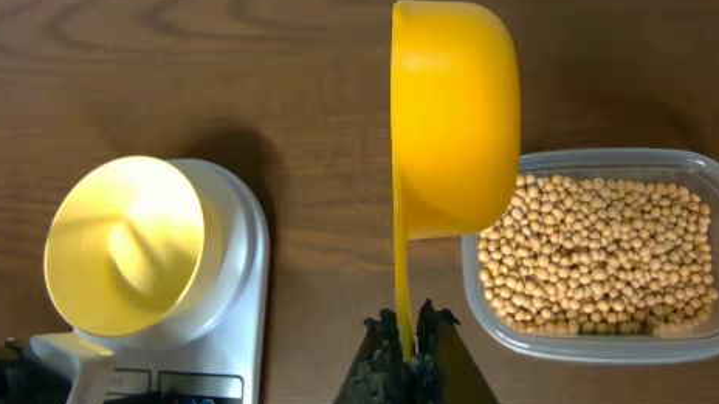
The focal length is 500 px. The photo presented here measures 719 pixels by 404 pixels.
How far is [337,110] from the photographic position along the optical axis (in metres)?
0.42

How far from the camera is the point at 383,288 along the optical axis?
373mm

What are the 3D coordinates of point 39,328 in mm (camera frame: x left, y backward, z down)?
(264, -439, 105)

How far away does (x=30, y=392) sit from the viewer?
0.26 m

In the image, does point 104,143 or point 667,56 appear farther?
point 104,143

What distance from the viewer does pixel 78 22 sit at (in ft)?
1.68

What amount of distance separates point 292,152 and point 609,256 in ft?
0.82

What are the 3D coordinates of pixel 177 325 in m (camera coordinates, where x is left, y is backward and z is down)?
(0.122, -0.351, 0.083)

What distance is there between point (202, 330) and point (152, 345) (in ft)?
0.12

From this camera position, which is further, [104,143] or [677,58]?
[104,143]

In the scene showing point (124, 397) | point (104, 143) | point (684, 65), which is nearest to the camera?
point (684, 65)

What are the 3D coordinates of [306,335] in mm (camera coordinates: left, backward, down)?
(38, -380, 98)

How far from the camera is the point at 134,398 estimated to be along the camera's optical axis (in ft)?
1.16

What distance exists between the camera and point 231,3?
471 mm

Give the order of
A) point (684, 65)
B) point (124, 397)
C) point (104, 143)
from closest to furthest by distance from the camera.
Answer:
point (684, 65), point (124, 397), point (104, 143)

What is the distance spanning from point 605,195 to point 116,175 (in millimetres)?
325

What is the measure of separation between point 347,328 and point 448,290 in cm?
7.9

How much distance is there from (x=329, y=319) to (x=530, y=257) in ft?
0.53

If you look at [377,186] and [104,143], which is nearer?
[377,186]

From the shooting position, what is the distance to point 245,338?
368mm

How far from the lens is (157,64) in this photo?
47.5cm

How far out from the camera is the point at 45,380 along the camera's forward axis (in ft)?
0.86

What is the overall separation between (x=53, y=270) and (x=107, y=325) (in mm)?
55
